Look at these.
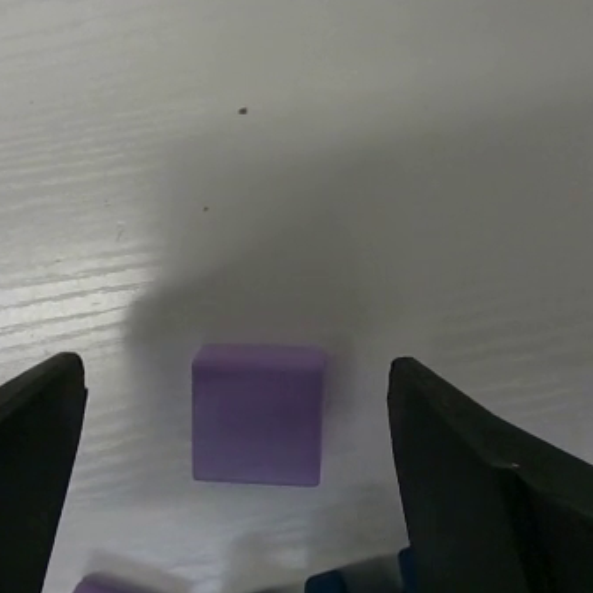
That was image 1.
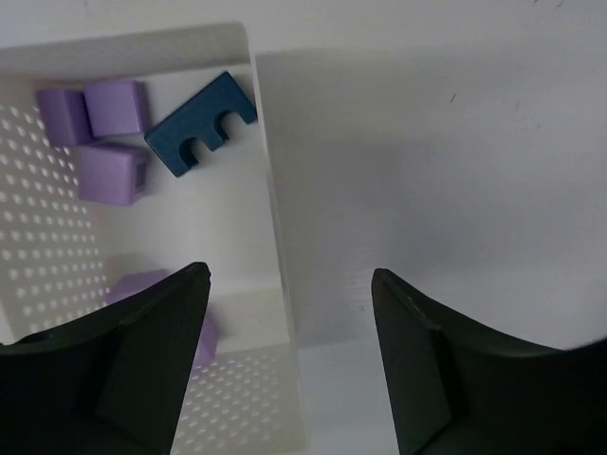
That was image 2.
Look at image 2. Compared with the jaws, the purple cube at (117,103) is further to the left in the image.
